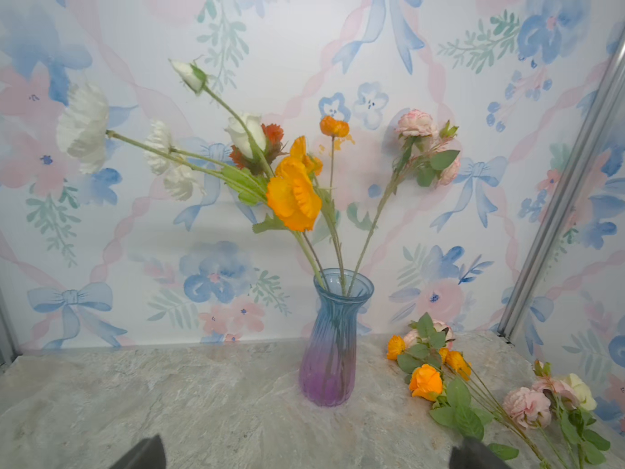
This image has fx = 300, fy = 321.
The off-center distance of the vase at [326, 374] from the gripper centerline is 3.6 centimeters right.
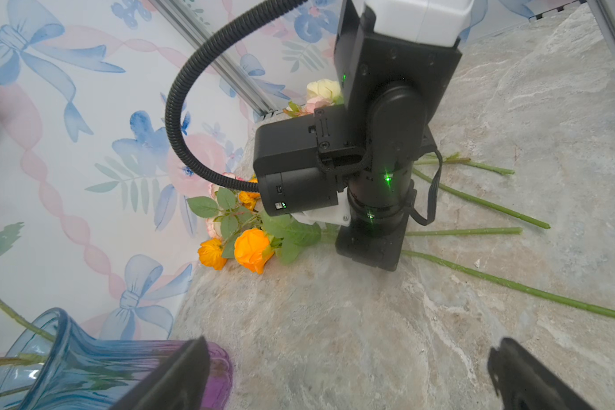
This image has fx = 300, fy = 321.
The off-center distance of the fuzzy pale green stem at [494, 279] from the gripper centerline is 15.7 centimeters right.
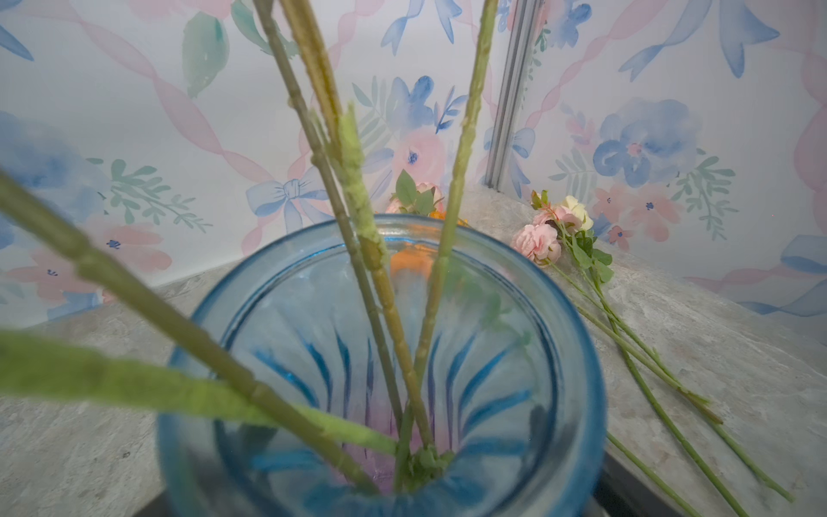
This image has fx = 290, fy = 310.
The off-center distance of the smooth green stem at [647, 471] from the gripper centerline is 20.7 centimeters right.
